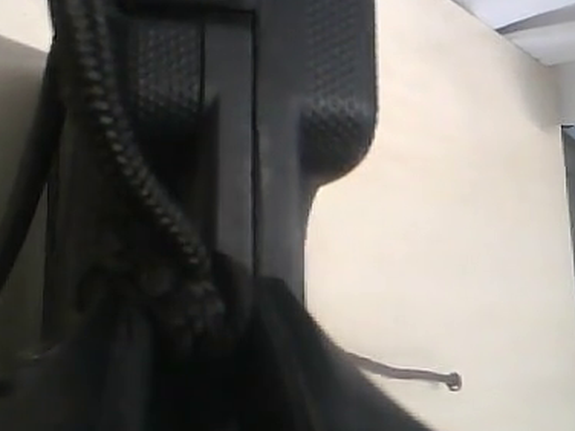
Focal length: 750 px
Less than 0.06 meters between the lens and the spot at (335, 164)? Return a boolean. False
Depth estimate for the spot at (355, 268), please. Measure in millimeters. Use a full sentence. Along the camera's viewing axis, the spot at (355, 268) is 517 millimeters out.
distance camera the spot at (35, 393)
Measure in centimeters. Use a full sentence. From the lens, the spot at (35, 393) is about 7.9 centimeters away.
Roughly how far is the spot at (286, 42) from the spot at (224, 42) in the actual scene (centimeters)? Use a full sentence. The spot at (286, 42) and the spot at (224, 42) are 1.1 centimeters apart.
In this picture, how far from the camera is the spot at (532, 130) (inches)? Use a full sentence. The spot at (532, 130) appears at a camera distance of 32.4 inches.
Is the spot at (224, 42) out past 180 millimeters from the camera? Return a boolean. False
